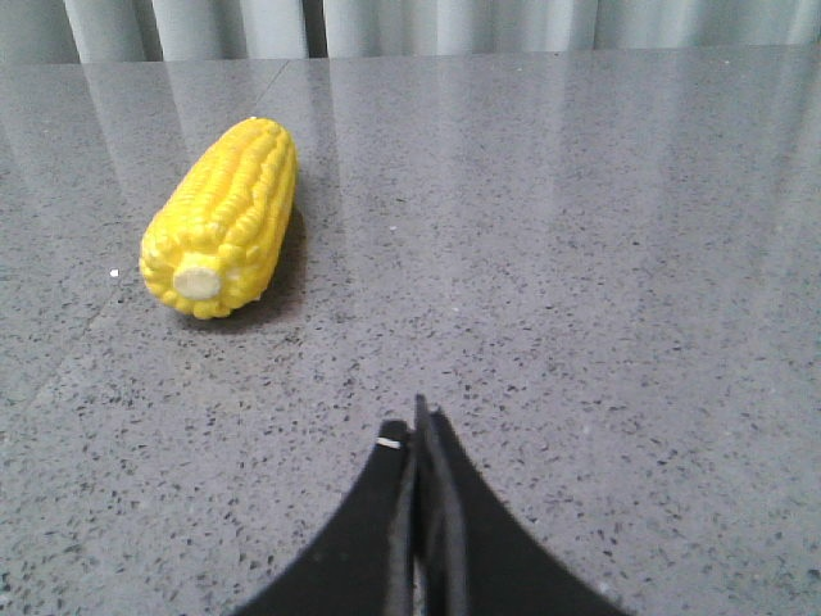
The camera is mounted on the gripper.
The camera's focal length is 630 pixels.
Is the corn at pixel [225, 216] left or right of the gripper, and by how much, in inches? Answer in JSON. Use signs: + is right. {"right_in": -2.8}
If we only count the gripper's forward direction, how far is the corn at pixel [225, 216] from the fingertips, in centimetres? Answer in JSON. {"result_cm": 13.1}
